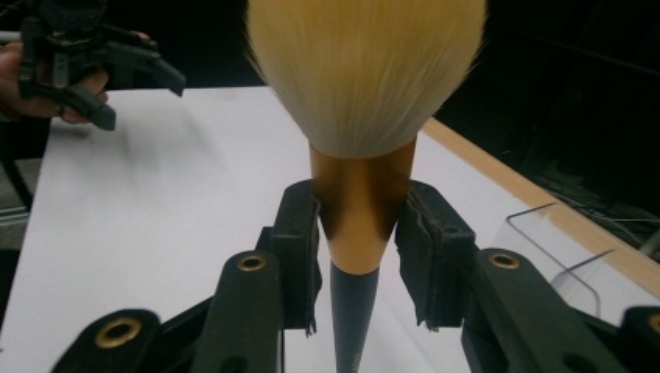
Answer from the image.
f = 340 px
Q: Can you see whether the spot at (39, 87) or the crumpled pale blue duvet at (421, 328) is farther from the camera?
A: Not in frame.
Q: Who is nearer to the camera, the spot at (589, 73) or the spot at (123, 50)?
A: The spot at (123, 50).
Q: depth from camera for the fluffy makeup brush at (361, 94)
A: 2.6 inches.
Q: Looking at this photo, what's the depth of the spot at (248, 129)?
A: 18.5 inches.
